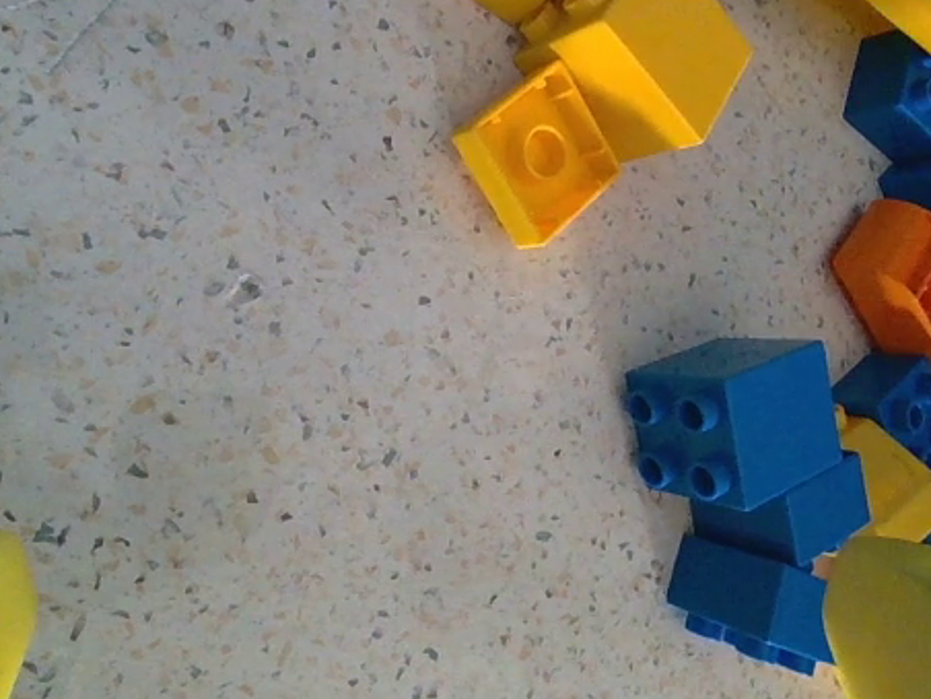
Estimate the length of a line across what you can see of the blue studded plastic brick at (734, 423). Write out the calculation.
True size ≈ 4.7 cm
Edge pixels: (639, 440), (830, 407)
Size in pixels = √((830 − 639)² + (440 − 407)²) = 194 px
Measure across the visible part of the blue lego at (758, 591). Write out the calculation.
True size ≈ 2.4 cm
Edge pixels: (741, 650), (769, 559)
Size in pixels = √((769 − 741)² + (650 − 559)²) = 95 px
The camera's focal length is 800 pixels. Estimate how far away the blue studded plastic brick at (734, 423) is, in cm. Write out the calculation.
Depth = focal length × true size ÷ size in pixels = 800 × 4.7 ÷ 194 = 19.4 cm
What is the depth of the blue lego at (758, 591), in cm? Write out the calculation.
Depth = focal length × true size ÷ size in pixels = 800 × 2.4 ÷ 95 = 20.2 cm
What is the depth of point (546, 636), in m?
0.19
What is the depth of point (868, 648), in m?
0.09
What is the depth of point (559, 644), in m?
0.19
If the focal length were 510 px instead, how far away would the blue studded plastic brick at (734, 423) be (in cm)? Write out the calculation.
Depth = focal length × true size ÷ size in pixels = 510 × 4.7 ÷ 194 = 12.4 cm
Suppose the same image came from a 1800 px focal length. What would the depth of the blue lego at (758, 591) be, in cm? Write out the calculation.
Depth = focal length × true size ÷ size in pixels = 1800 × 2.4 ÷ 95 = 45.5 cm
